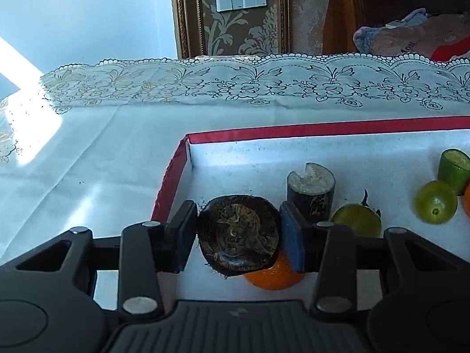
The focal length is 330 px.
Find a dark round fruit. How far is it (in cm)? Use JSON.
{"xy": [238, 238], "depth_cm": 13.1}
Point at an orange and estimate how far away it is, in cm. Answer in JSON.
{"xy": [273, 276], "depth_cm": 17.0}
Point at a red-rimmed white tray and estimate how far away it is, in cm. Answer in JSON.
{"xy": [329, 127], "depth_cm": 29.4}
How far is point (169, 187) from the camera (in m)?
0.232
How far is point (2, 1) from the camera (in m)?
0.573
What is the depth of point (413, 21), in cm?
130.8
